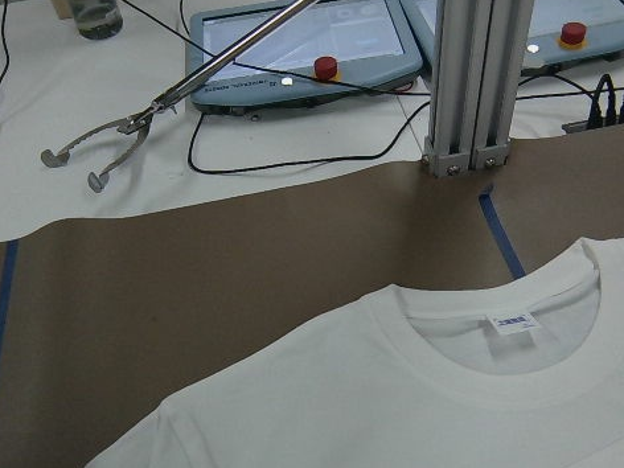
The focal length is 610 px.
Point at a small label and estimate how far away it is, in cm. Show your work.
Location: (508, 324)
Edge pixels: (493, 326), (536, 321)
Apparent span = √((536 − 493)² + (326 − 321)²) = 43 px
Actual span ≈ 3.1 cm
Depth = focal length × actual span / apparent span = 610 × 3.1 / 43 = 44.0 cm
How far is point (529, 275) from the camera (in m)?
0.460
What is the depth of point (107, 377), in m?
0.435
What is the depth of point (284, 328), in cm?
45.0
